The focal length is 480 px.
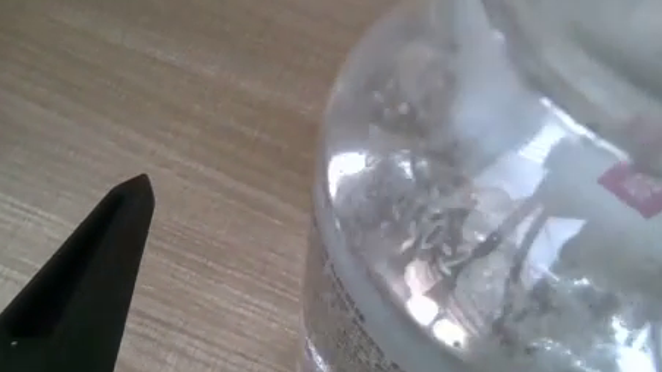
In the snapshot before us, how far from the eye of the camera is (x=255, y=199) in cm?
21.2

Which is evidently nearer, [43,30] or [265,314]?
[265,314]

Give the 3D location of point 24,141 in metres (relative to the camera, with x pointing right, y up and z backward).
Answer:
(-0.133, 0.020, -0.199)

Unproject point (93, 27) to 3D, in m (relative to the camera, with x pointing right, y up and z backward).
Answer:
(-0.120, 0.080, -0.236)

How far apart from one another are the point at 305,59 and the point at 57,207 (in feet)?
0.471

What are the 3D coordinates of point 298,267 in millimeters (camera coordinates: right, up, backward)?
(-15, -35, -202)

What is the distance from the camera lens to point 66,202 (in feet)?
0.625

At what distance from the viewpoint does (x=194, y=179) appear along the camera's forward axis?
0.210 meters

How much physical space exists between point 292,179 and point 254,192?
0.76 inches

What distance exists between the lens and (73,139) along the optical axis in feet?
0.672

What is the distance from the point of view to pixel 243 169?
0.218 m

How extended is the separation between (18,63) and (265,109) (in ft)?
0.386

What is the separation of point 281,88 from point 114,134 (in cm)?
8.5

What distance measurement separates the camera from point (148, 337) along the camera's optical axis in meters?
0.174

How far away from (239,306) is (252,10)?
0.166 metres

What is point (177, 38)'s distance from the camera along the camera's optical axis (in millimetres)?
246

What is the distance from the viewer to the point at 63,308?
0.248ft

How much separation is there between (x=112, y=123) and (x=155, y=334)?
99 millimetres

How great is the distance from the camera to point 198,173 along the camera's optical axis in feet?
0.694

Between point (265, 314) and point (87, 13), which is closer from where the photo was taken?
point (265, 314)

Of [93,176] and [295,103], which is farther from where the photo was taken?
[295,103]
